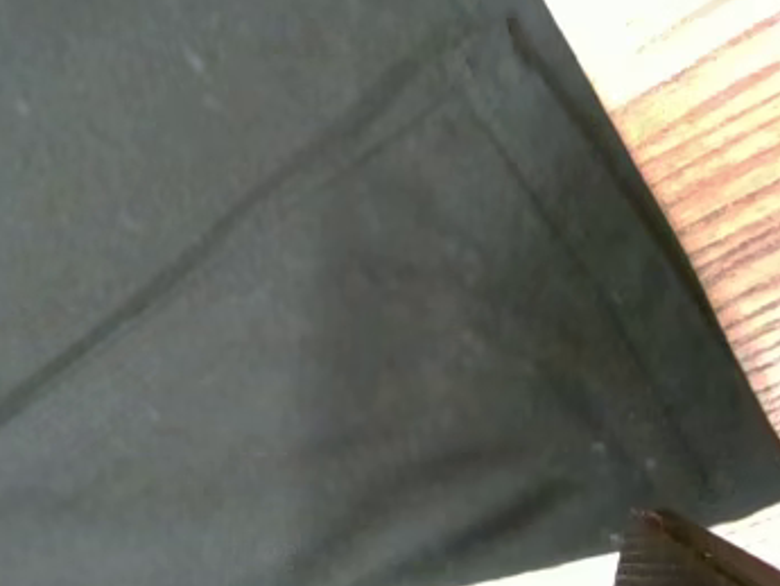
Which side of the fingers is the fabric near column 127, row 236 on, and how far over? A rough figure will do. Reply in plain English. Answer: I need to move sideways to line up with the fabric, and the move is 2 inches to the left.
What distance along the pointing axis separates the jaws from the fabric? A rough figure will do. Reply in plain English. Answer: The along-axis distance from the fingertips to the fabric works out to 5 inches.
